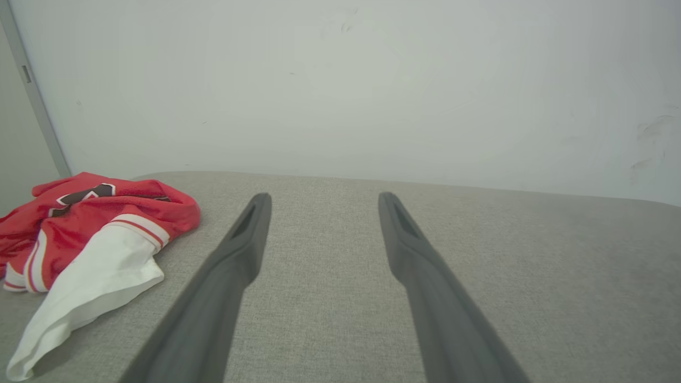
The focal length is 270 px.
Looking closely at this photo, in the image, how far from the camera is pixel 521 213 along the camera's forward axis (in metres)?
0.42

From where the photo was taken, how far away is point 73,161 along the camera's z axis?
26.71 inches

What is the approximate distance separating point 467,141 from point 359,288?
19.89 inches

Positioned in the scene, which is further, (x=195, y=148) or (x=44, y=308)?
(x=195, y=148)

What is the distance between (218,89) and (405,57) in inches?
16.03

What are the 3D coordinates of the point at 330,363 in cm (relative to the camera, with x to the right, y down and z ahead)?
(-0.8, 13.1, 20.9)

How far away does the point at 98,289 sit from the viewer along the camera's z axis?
0.21 metres

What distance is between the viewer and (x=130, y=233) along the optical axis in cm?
25.7

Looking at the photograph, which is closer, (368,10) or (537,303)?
(537,303)

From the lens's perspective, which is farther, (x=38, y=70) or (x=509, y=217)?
(x=38, y=70)

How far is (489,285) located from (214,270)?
11.43 inches

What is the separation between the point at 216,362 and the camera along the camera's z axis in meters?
0.06

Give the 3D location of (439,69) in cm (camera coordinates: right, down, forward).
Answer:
(20.6, -25.4, 56.1)

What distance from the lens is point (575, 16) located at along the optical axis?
511 millimetres

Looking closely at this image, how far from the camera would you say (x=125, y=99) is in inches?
23.54

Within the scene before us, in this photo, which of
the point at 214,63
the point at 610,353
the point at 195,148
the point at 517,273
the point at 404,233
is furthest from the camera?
the point at 195,148

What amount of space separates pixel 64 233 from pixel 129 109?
470 millimetres

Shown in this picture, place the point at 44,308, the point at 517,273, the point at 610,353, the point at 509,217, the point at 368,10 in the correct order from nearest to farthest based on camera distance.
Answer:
the point at 44,308
the point at 610,353
the point at 517,273
the point at 509,217
the point at 368,10

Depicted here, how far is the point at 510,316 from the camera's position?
251 mm

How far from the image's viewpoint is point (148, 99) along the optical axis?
597 mm

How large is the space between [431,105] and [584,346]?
48.7 cm

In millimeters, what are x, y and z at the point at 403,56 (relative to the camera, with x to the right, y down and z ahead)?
(128, -276, 551)

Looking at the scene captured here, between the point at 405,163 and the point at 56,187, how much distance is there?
61.4 centimetres
